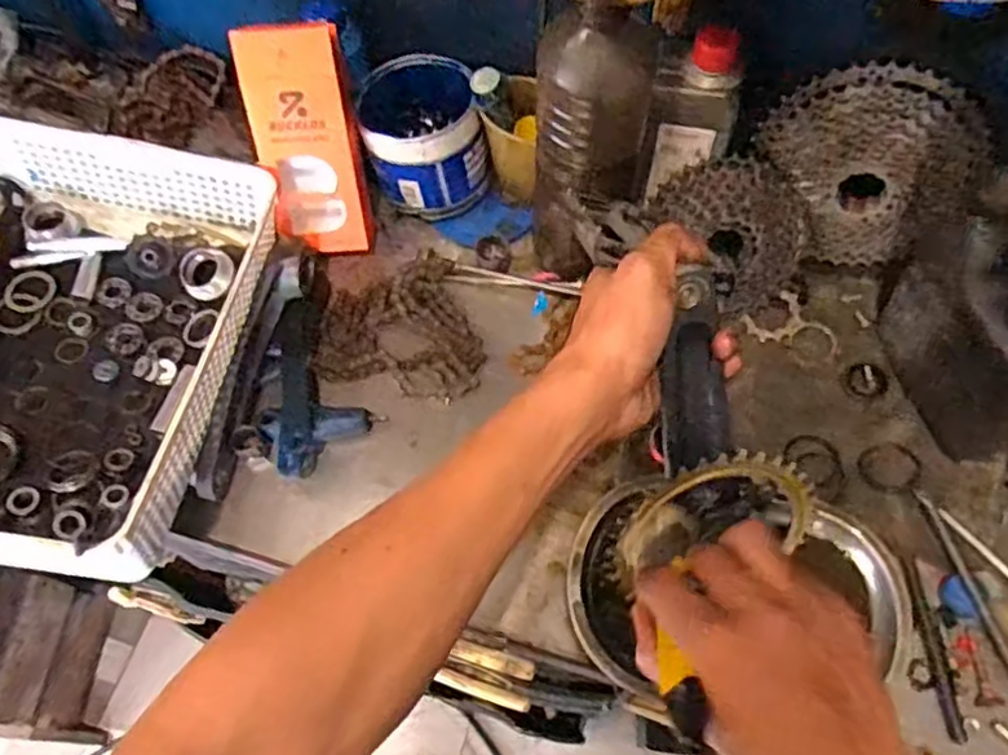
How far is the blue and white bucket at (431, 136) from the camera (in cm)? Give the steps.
Edges: (424, 53), (424, 219)
Physical span ≈ 14.1 cm
Span in the image = 219 − 53 = 166 px
Focal length ≈ 780 px
Distance from the camera = focal length × physical span ÷ span in the image = 780 × 14.1 ÷ 166 = 66.3 cm
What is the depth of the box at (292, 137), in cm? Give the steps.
Edges: (279, 24), (327, 254)
Physical span ≈ 18.7 cm
Span in the image = √((327 − 279)² + (254 − 24)²) = 235 px
Distance from the camera = focal length × physical span ÷ span in the image = 780 × 18.7 ÷ 235 = 62.1 cm
